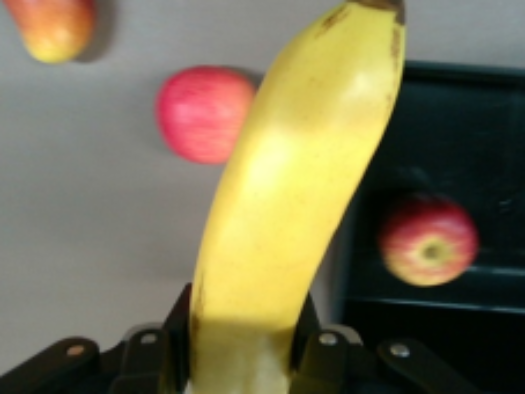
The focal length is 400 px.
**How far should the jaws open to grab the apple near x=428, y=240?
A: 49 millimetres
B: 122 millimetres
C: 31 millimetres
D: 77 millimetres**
D: 77 millimetres

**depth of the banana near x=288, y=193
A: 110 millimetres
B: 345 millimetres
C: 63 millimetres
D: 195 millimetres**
A: 110 millimetres

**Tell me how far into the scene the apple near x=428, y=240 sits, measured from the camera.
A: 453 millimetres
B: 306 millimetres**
B: 306 millimetres

